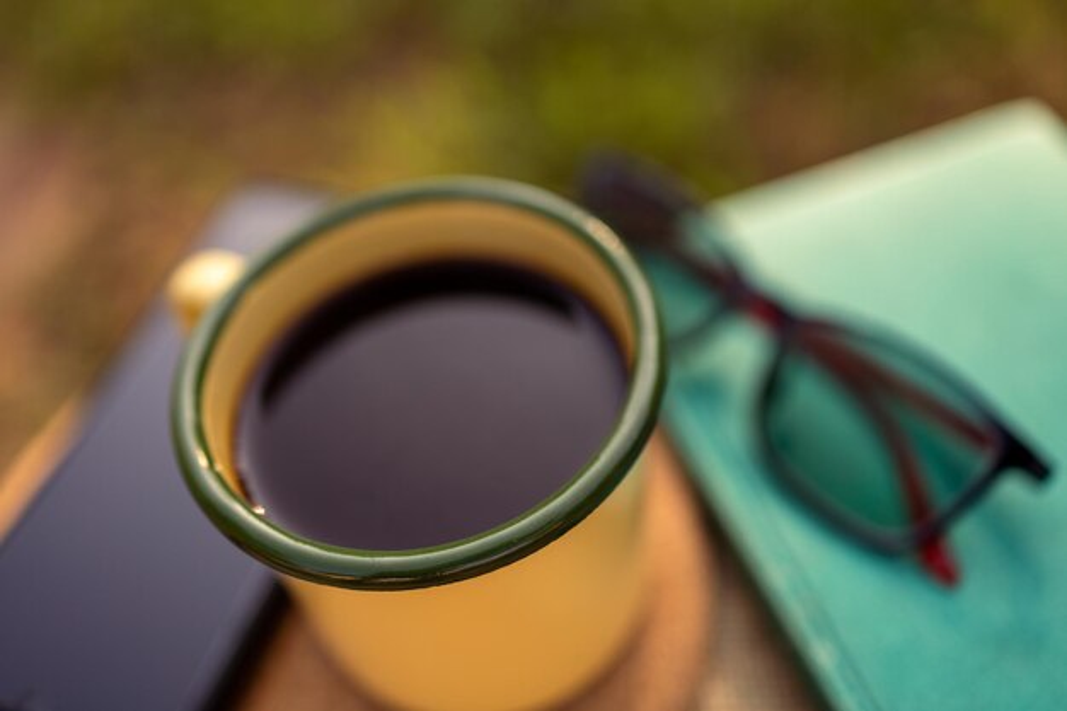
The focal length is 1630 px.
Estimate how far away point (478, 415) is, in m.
0.336
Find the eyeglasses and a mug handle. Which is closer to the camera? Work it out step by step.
Eyeglasses: pixel (824, 386), depth ≈ 40.0 cm
Mug handle: pixel (201, 283), depth ≈ 33.3 cm
Compare the depths: 33.3 < 40.0
Closer: mug handle
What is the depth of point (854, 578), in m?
0.350
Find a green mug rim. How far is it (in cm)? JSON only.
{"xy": [464, 549], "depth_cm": 27.1}
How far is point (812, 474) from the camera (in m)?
0.372
